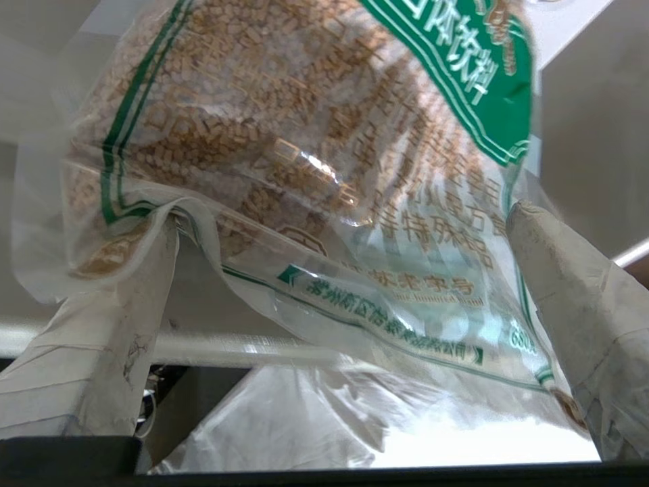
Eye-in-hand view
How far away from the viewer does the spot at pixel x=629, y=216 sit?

Looking through the camera, the spot at pixel x=629, y=216 is about 10.5 inches away.

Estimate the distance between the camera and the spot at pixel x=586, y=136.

The picture puts the spot at pixel x=586, y=136 at a depth of 11.7 inches.

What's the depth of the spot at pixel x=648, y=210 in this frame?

The spot at pixel x=648, y=210 appears at a camera distance of 10.2 inches.

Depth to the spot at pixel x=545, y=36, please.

The z-distance from the camera to the spot at pixel x=545, y=36 is 11.4 inches.

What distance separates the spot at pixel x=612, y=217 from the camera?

From where the picture was taken, the spot at pixel x=612, y=217 is about 10.8 inches away.

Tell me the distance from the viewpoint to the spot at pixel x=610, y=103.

The spot at pixel x=610, y=103 appears at a camera distance of 11.4 inches.

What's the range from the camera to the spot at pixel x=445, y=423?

The spot at pixel x=445, y=423 has a depth from the camera of 29.9 inches.

